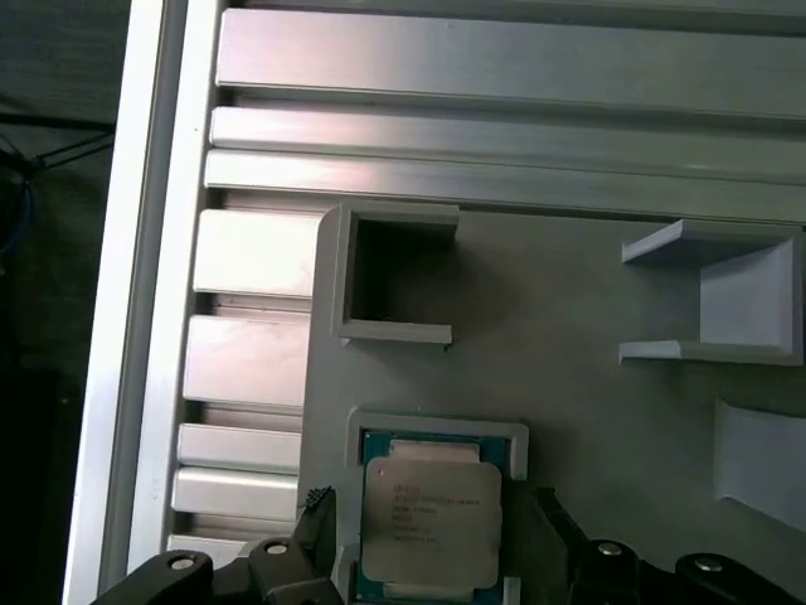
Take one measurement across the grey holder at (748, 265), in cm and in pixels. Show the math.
Real size ~ 3.9 cm
Edge pixels: (710, 360), (714, 222)
Apparent size = sqrt((714 - 710)**2 + (360 - 222)**2) = 138 px
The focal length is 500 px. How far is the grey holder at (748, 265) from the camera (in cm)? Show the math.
Depth = focal length * real size / apparent size = 500 * 3.9 / 138 = 14.1 cm
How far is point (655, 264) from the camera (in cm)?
17.1
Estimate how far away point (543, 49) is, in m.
0.187
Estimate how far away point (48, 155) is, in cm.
97.6
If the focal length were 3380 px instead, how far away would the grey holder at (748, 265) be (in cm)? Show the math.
Depth = focal length * real size / apparent size = 3380 * 3.9 / 138 = 95.5 cm
